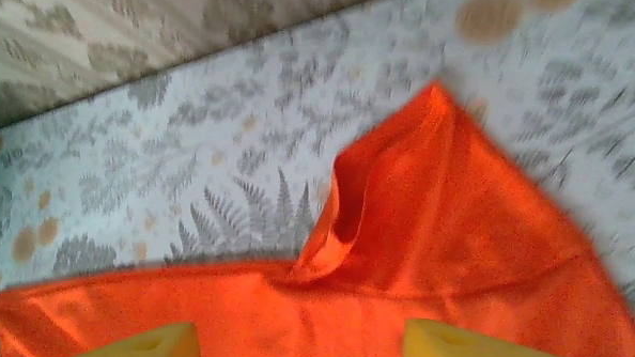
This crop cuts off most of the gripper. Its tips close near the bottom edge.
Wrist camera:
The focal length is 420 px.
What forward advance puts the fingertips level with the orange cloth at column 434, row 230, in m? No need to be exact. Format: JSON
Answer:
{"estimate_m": 0.15}
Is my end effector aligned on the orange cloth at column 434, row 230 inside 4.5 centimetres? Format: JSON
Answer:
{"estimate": false}
